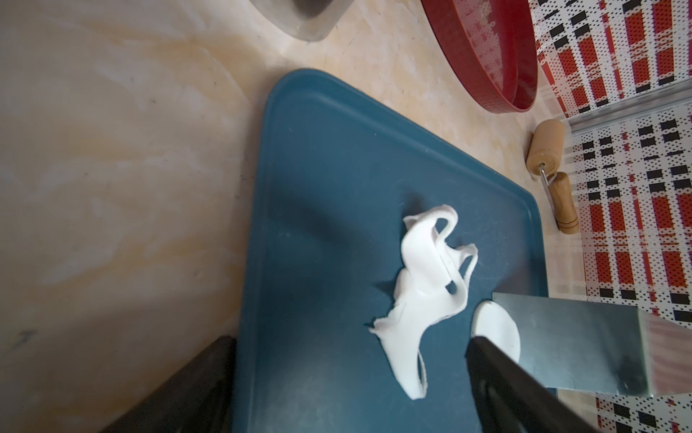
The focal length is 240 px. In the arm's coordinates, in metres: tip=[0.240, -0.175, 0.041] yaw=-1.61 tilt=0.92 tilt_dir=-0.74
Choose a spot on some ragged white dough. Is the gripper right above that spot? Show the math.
Ragged white dough: pixel (424, 301)
Spot straight below the gripper: (314, 336)
Gap right in the image ≈ 0.078 m
Gap up in the image ≈ 0.009 m
Image right, in the arm's axes = (cos(yaw), sin(yaw)) = (cos(-1.61), sin(-1.61)) = (-0.039, -0.999)
Image up, in the arm's axes = (-sin(yaw), cos(yaw)) = (0.999, -0.039)
Move = gap right · image right + gap up · image up = 0.078 · (-0.039, -0.999) + 0.009 · (0.999, -0.039) = (0.006, -0.078) m
New position = tip + move = (0.240, -0.175) + (0.006, -0.078) = (0.246, -0.253) m
Distance to move = √(0.006² + (-0.078)²) = 0.078 m
Lined up (within 0.02 m)? 0.078 ≥ 0.02, so no
